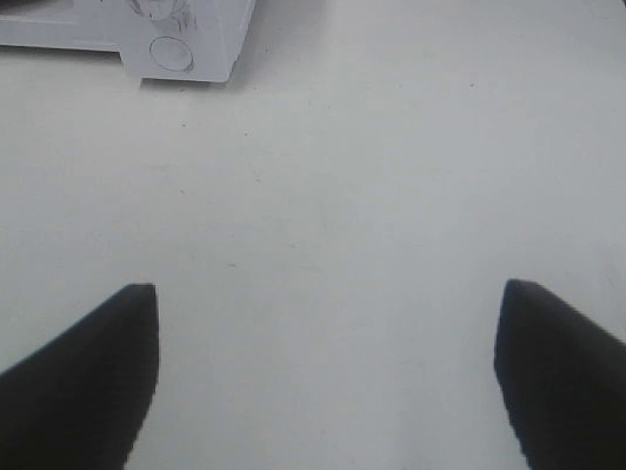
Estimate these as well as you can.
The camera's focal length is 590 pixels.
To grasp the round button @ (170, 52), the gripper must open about 36 millimetres.
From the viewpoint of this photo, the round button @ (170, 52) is 507 millimetres away.
